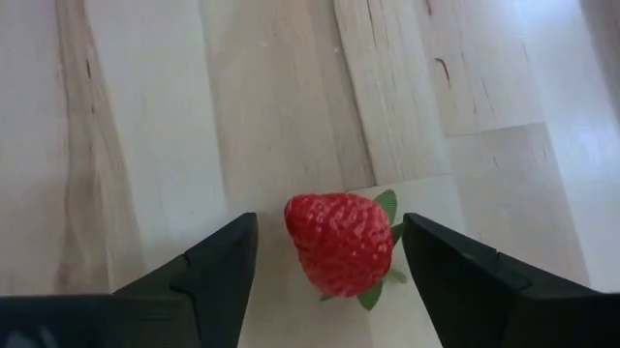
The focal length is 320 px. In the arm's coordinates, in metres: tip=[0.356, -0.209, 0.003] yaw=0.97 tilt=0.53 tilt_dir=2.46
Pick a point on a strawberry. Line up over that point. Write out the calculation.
Strawberry: at (338, 241)
Where the gripper would land: (339, 226)
Offset right in the image: about -0.002 m
Offset up in the image: about -0.004 m
Image right, in the arm's axes = (cos(yaw), sin(yaw)) = (cos(0.97), sin(0.97)) = (0.565, 0.825)
Image up, in the arm's axes = (-sin(yaw), cos(yaw)) = (-0.825, 0.565)
Move = offset right * image right + offset up * image up = -0.002 * (0.565, 0.825) + (-0.004) * (-0.825, 0.565) = (0.002, -0.004) m
New position = tip + move = (0.356, -0.209) + (0.002, -0.004) = (0.358, -0.213) m
Length of the move = sqrt(0.002^2 + (-0.004)^2) = 0.004 m
Lined up to begin with (within 0.02 m)? 0.004 < 0.02, so yes
